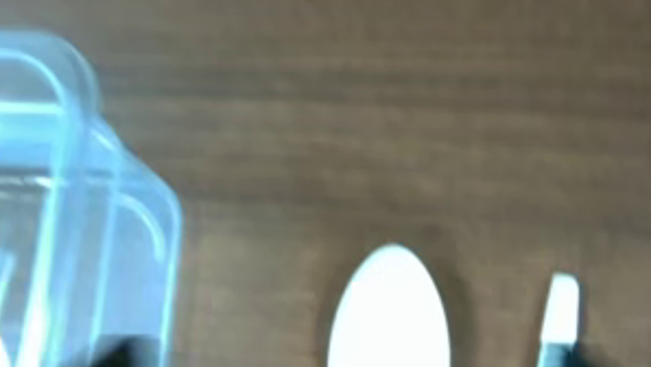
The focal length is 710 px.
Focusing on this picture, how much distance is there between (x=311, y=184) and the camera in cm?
25.4

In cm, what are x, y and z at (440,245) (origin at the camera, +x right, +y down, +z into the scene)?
(3.9, 2.1, 24.3)

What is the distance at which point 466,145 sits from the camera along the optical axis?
9.86 inches

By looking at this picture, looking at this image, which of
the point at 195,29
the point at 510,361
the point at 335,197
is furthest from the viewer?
the point at 195,29

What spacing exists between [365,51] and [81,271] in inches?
5.13

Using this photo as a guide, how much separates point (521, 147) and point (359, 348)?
8.8 centimetres

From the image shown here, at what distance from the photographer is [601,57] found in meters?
0.25

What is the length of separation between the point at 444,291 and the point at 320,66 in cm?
9.4

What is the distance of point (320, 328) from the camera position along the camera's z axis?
241 mm

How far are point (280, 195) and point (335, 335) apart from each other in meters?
0.05

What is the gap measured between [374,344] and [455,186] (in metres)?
0.06

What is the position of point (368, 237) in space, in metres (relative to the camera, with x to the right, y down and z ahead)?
(0.015, 0.018, 0.247)

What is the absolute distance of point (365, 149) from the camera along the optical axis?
0.26m

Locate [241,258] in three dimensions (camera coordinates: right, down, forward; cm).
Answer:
(-2.9, 2.6, 25.1)

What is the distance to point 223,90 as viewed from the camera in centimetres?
26.8

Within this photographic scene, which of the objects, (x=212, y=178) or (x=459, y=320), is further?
(x=212, y=178)

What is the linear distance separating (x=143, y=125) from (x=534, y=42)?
0.15 m

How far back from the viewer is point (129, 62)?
10.92 inches

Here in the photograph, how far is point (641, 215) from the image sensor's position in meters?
0.24

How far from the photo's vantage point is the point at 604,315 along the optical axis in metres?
0.23

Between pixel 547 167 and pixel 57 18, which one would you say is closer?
pixel 547 167

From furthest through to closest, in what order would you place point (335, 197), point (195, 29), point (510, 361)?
point (195, 29)
point (335, 197)
point (510, 361)

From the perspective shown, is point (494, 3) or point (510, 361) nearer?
point (510, 361)
